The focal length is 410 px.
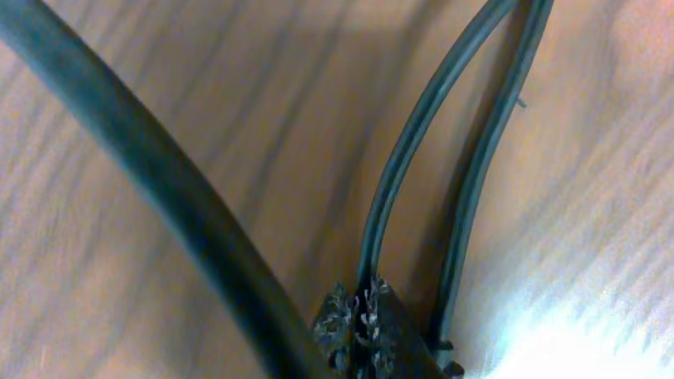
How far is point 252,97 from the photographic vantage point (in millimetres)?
103

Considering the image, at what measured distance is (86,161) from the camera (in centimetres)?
10.8

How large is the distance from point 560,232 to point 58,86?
4.96 inches

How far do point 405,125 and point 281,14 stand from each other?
42 millimetres

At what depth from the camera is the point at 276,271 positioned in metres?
0.10

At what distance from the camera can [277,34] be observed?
0.10 m

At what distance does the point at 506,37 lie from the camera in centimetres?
9.5

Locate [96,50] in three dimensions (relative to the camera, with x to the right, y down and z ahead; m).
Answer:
(-0.063, -0.036, 0.107)

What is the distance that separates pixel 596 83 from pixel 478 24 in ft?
0.10

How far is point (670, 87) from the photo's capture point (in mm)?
91

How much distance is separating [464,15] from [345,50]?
0.03 metres

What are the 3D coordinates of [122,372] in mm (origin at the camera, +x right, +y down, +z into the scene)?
(-56, 48, 110)

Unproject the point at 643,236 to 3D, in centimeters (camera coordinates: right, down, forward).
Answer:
(7.2, 1.1, 9.3)

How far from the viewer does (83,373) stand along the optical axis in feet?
0.36

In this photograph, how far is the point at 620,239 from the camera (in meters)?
0.09

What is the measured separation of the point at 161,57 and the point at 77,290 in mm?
65

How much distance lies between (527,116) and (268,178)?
0.07 meters

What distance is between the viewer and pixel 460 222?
0.10 meters
